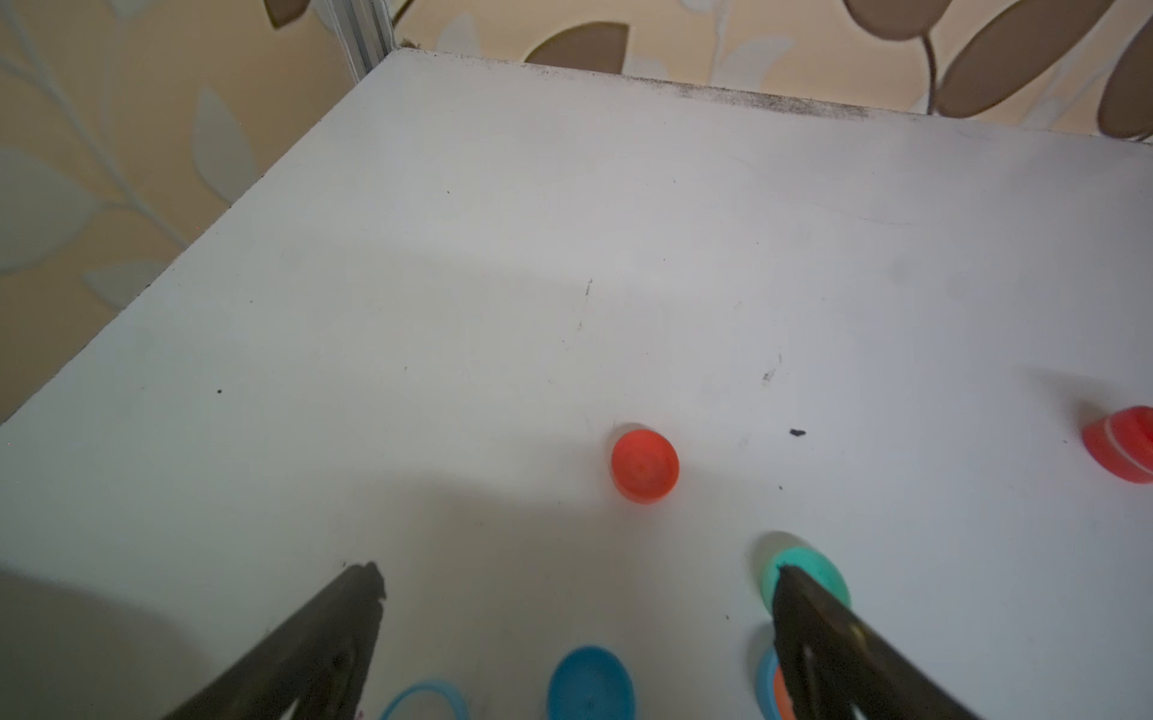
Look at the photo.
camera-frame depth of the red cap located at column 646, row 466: 16.1 cm
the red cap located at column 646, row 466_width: 2.7 cm
